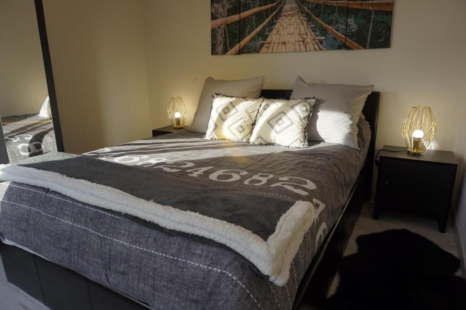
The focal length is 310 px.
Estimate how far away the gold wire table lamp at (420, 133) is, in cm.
241.4
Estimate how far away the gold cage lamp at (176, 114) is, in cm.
355.1
